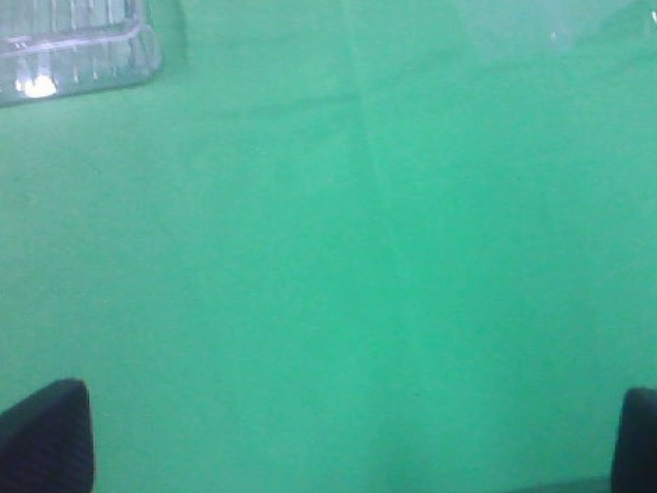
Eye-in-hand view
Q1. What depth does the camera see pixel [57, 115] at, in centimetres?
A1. 39.3 cm

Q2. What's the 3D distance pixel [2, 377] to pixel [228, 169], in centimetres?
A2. 14.7 cm

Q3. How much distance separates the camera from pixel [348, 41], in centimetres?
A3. 40.3 cm

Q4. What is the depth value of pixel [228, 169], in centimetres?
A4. 37.3 cm

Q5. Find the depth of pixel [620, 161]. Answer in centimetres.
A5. 36.3 cm

